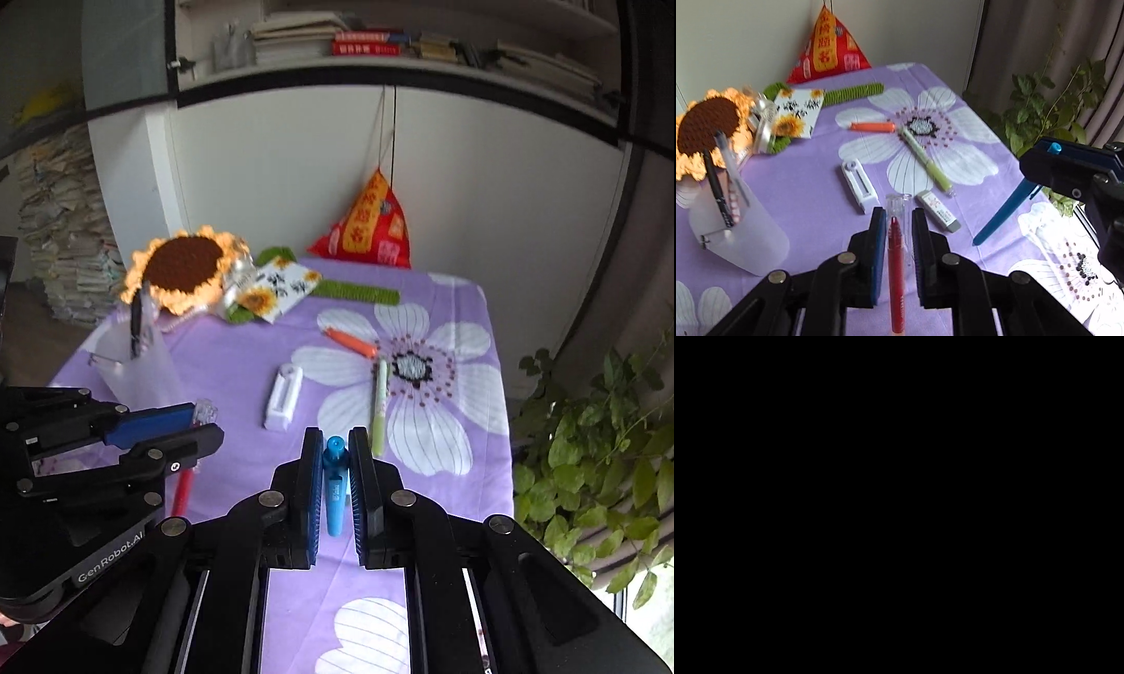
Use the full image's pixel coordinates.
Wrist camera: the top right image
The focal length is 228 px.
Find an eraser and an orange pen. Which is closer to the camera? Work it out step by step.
Eraser: at (939, 211), depth ≈ 24.9 cm
Orange pen: at (872, 127), depth ≈ 33.9 cm
Compare the depths: 24.9 < 33.9
Answer: eraser
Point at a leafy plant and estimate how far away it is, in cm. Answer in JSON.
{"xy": [1048, 111], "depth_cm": 50.3}
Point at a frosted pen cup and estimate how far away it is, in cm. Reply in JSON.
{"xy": [741, 234], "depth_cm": 13.9}
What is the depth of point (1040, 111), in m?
0.457
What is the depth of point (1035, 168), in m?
0.103
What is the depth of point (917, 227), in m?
0.102
